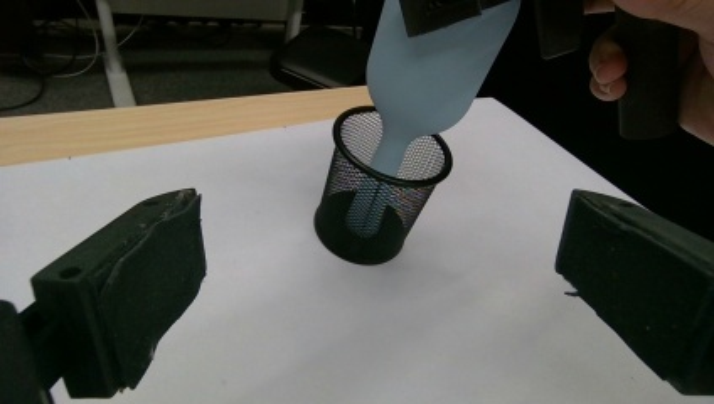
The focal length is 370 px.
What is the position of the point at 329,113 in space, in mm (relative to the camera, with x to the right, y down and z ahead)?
(-38, -121, 497)

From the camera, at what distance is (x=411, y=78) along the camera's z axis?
21.7 cm

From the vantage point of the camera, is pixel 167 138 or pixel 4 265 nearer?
pixel 4 265

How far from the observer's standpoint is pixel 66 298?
2.10 inches

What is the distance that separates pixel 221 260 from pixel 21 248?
4.97 inches

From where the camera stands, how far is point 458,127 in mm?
517

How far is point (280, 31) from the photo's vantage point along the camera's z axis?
2.168 metres

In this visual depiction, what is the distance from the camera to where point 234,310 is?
250 mm

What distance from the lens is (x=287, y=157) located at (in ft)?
1.239

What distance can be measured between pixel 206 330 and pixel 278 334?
0.152ft

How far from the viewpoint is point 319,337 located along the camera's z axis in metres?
0.251

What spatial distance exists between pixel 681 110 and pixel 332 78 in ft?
2.950

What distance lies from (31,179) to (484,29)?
34.0 cm

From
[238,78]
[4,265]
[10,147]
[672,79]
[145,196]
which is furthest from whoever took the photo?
[238,78]

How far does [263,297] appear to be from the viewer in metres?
0.262

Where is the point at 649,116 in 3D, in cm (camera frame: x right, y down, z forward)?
(15.8, -4.6, 19.6)

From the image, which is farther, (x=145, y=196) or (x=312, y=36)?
(x=312, y=36)

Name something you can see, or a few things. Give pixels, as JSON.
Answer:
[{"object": "mesh cup", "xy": [383, 197]}]
